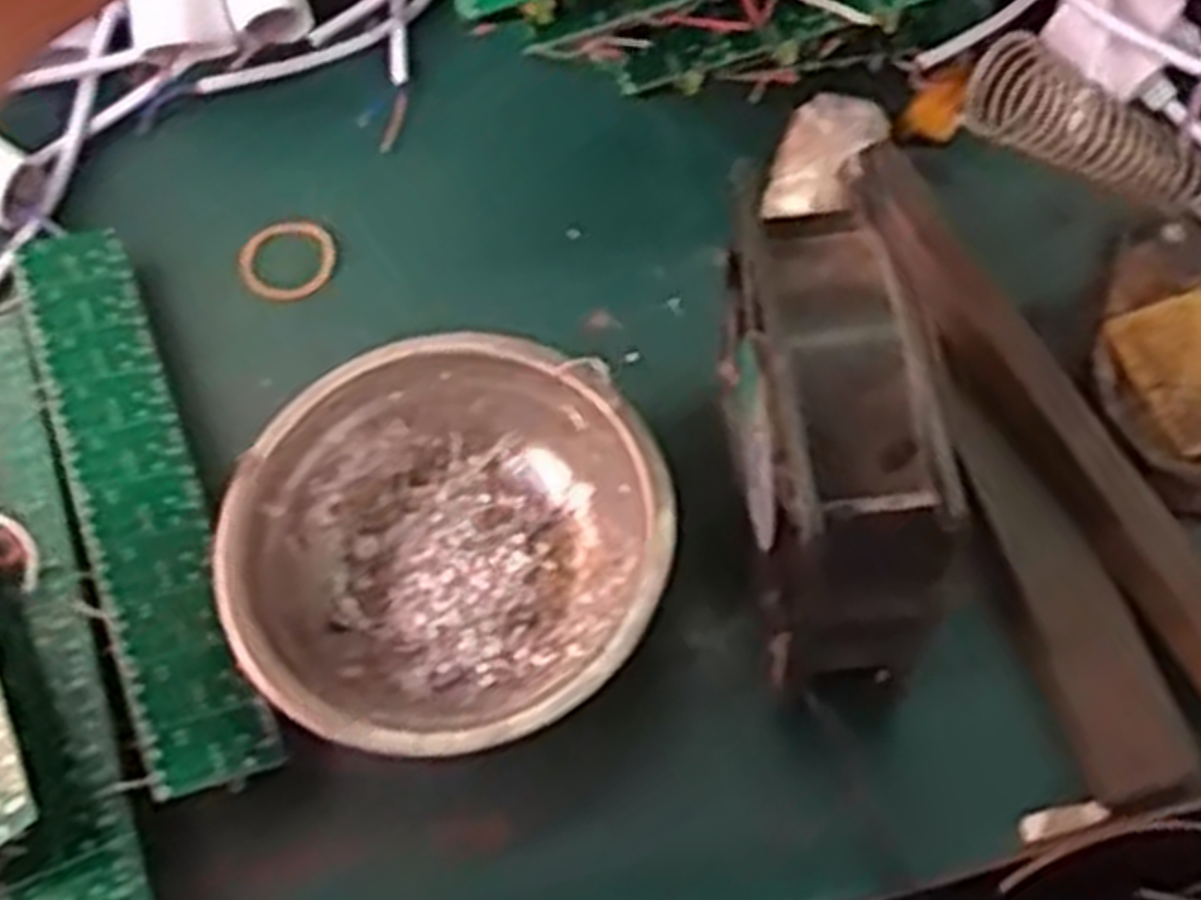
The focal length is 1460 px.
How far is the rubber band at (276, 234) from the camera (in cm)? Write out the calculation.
Endpoints: (236, 260), (338, 260)
Real span ~ 3.6 cm
Span in pixels = 338 - 236 = 102 px
Depth = focal length * real span / span in pixels = 1460 * 3.6 / 102 = 51.5 cm
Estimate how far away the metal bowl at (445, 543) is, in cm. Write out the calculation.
Endpoints: (211, 543), (676, 543)
Real span ~ 14.0 cm
Span in pixels = 676 - 211 = 465 px
Depth = focal length * real span / span in pixels = 1460 * 14.0 / 465 = 44.0 cm
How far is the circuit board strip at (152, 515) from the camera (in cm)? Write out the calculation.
Endpoints: (69, 234), (220, 786)
Real span ~ 17.9 cm
Span in pixels = sqrt((220 - 69)**2 + (786 - 234)**2) = 572 px
Depth = focal length * real span / span in pixels = 1460 * 17.9 / 572 = 45.7 cm
